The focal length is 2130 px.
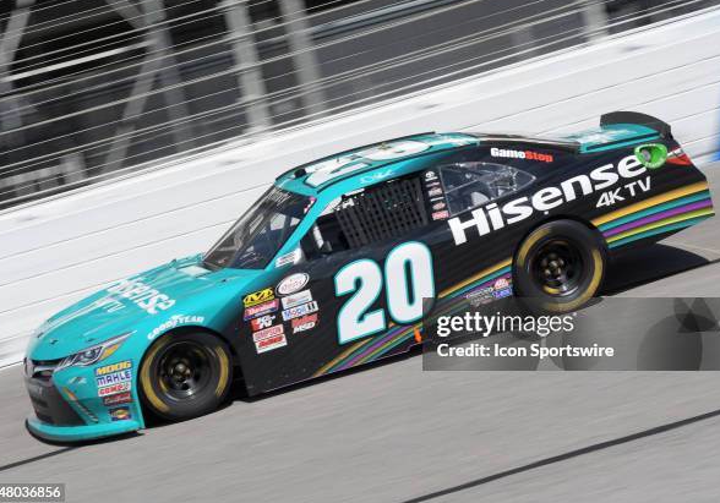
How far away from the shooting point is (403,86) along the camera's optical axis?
20873 mm

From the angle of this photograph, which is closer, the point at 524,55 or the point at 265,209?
the point at 265,209

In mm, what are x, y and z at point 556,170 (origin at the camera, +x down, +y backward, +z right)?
(-547, -14416, 1329)

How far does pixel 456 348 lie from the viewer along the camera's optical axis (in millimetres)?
14042

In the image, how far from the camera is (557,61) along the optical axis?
68.6 ft

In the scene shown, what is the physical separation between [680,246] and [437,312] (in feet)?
11.8

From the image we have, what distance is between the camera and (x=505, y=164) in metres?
14.4

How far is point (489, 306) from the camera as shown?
14.0 metres

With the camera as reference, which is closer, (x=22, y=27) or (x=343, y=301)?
(x=343, y=301)

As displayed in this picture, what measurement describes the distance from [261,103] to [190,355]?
7015 millimetres

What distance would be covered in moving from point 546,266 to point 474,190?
0.74 m

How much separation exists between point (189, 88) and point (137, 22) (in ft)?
2.50

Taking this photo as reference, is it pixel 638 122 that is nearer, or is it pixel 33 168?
pixel 638 122

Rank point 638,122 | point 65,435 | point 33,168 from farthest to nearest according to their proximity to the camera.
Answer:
1. point 33,168
2. point 638,122
3. point 65,435

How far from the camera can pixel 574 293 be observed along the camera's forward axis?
1435cm

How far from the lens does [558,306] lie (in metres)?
14.3

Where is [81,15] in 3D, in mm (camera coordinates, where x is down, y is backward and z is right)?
(-2091, -18850, -2465)

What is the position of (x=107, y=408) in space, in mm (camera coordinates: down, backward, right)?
(960, -13053, -1549)

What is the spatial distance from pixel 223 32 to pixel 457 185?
614 centimetres

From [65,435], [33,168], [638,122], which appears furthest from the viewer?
[33,168]

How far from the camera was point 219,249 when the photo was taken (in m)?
15.1

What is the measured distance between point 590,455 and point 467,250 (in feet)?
12.0

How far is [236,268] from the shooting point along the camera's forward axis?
45.9 feet
